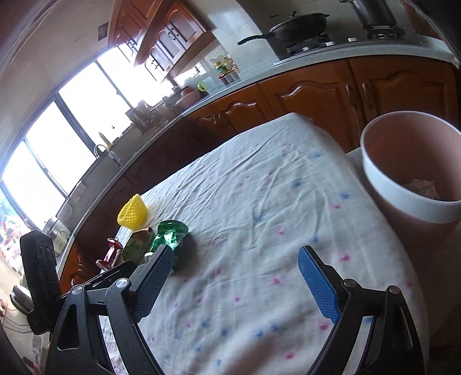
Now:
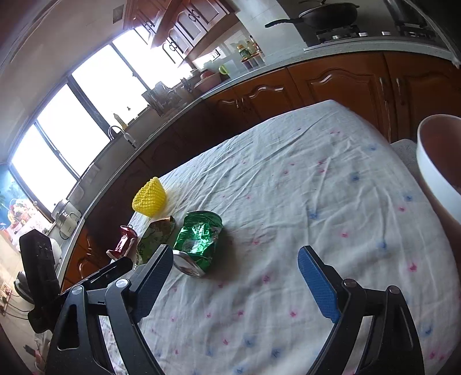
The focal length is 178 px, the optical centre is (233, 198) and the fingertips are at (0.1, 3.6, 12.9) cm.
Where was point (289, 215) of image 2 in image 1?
[239, 220]
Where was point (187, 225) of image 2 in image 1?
[160, 233]
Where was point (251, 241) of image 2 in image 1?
[209, 243]
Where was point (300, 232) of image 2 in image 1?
[246, 232]
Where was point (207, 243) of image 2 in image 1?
[174, 246]
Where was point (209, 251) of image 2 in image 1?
[175, 253]
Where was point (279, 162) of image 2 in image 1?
[238, 175]
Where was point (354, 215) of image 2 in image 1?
[292, 216]
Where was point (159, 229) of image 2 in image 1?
[139, 238]
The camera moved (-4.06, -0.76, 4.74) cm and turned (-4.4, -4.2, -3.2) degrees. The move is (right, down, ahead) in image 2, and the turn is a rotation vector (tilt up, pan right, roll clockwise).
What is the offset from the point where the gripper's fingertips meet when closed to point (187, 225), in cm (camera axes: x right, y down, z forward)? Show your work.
Match in image 1: (160, 233)
Lens distortion: too large to triangulate
Estimated depth ≈ 25.0 cm
Right of the camera ≈ -6.8 cm
Down from the camera ≈ 3.9 cm
From the fingertips = (right, down, depth) - fingertips = (-6.8, 3.9, 25.0) - (0.1, 3.6, 12.9) = (-6.9, 0.3, 12.1) cm
Is that point where the fingertips would close? no
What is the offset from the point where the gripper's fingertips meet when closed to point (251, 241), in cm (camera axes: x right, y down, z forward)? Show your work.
Match in image 1: (209, 243)
Lens distortion: small
Without the rotation = (209, 243) rotated by (4.4, 4.2, 3.2) degrees = (220, 227)
Disparity in x = 220 - 251 = -31 px
Pixels from centre = 220 - 233 = -13 px
Depth = (focal length × move right - pixels from centre × move ahead) / disparity = (178 × (-4.06) - (-13) × 4.74) / (-31) = (-722.68 - (-61.62)) / (-31) = -661.06 / (-31) = 21.3 cm
Right of the camera ≈ 2.1 cm
Down from the camera ≈ 5.3 cm
From the fingertips = (right, down, depth) - fingertips = (2.1, 5.3, 21.3) - (0.1, 3.6, 12.9) = (2.0, 1.7, 8.4) cm
Is that point where the fingertips would close? no
